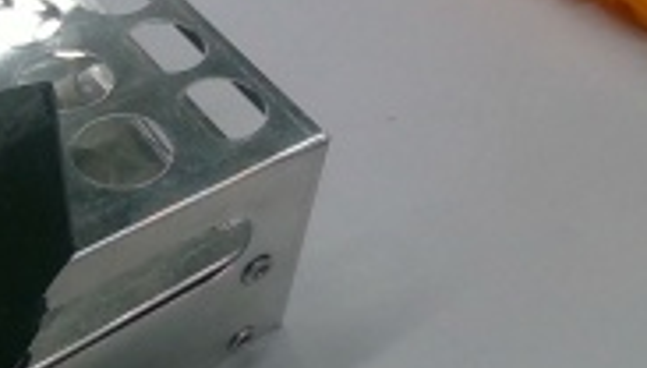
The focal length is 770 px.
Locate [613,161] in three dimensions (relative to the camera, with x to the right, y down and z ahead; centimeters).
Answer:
(10.8, -0.9, 28.2)

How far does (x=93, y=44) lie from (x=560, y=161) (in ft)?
0.575

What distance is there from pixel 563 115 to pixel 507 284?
9.0cm

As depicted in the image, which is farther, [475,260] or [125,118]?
[475,260]

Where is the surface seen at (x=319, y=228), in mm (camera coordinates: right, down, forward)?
(-1, 13, 240)

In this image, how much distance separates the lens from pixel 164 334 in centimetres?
17.4

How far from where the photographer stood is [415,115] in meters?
0.282

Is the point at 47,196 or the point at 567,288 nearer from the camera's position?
the point at 47,196

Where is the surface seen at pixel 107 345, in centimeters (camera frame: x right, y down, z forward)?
(-4.3, 3.2, 16.1)

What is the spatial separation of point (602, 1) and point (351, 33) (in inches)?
5.20

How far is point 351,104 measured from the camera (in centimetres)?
28.0

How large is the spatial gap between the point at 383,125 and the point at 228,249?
0.392ft

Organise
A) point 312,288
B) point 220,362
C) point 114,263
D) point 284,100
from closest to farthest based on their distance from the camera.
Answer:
point 114,263 → point 284,100 → point 220,362 → point 312,288

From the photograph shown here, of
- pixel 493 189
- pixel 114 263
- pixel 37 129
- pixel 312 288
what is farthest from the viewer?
pixel 493 189

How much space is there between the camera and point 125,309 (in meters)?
0.158

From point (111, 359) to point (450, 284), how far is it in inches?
4.20

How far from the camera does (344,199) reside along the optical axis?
0.820 ft

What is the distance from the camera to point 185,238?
0.155 meters

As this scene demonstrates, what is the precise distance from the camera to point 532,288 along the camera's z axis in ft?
0.781

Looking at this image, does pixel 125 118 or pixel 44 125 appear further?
pixel 125 118

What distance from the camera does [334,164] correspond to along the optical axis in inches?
10.20

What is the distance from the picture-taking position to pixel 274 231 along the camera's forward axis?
0.176 metres

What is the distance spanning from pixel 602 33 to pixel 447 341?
0.610 feet
